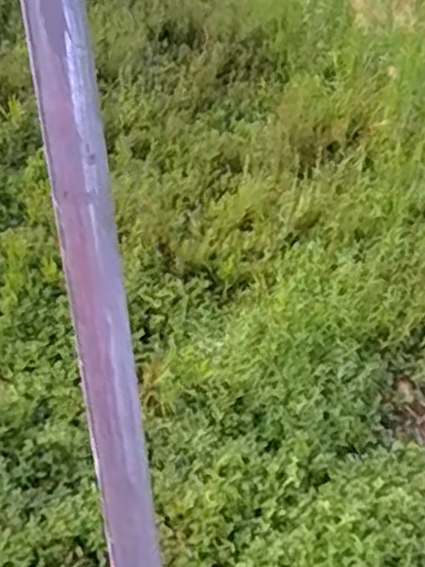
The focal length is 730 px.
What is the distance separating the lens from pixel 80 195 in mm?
548

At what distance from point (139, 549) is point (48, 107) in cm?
41.0

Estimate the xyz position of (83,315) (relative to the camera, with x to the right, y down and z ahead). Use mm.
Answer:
(-105, 25, 596)

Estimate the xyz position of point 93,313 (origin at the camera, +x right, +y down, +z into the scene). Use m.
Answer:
(-0.097, 0.024, 0.596)

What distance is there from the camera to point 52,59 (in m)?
0.509

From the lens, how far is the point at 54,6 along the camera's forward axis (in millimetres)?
494

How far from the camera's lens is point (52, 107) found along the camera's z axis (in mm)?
518

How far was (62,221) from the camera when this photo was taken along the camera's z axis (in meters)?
0.566

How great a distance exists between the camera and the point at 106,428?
630 millimetres

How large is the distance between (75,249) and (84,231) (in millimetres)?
17

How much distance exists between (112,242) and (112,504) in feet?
0.775

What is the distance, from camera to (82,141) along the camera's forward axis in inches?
20.68

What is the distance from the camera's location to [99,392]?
619mm

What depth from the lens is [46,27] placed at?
50.7cm

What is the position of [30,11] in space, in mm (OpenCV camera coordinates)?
(-131, -195, 499)
